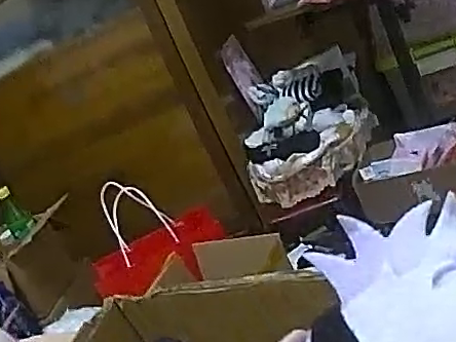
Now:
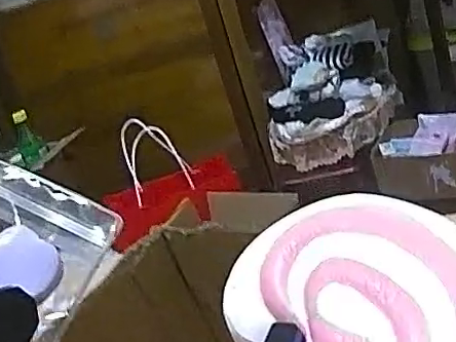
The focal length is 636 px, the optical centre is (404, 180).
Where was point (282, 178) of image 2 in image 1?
[269, 217]
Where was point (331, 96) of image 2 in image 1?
[304, 129]
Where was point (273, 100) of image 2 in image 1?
[249, 141]
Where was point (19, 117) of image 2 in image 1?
[2, 193]
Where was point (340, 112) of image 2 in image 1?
[315, 144]
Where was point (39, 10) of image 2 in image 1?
[8, 85]
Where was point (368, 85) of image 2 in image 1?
[340, 113]
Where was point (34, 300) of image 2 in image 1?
moved
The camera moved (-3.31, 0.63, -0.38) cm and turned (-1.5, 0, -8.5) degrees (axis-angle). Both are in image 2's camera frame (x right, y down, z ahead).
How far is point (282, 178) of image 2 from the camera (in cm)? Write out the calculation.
Match in image 1: (269, 217)
Lens distortion: small
Corrected for the turn = (269, 217) rotated by (1.5, 0, 8.5) degrees = (266, 180)
Shift in x = 266 - 282 = -16 px
Pixels from centre = 266 - 404 = -138 px
Depth = (focal length * move right - pixels from centre * move ahead) / shift = (636 * (-3.31) - (-138) * (-0.38)) / (-16) = (-2105.16 - 52.44) / (-16) = -2157.6 / (-16) = 134.8 cm
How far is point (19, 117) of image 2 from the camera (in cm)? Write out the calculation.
Match in image 1: (2, 193)
Lens distortion: too large to triangulate
Depth: about 115.2 cm
